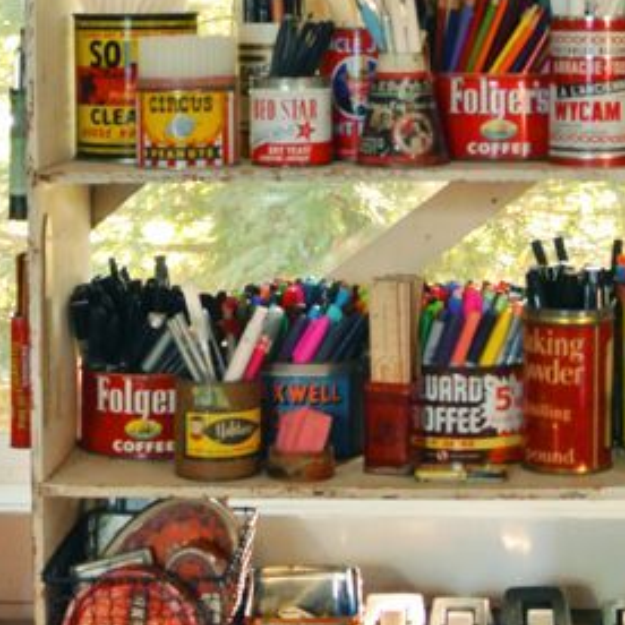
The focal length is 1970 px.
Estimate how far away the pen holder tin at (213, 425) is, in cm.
197.8
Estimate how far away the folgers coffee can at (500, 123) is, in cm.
197.8
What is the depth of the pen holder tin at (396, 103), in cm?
194.9
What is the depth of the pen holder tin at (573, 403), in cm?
197.1
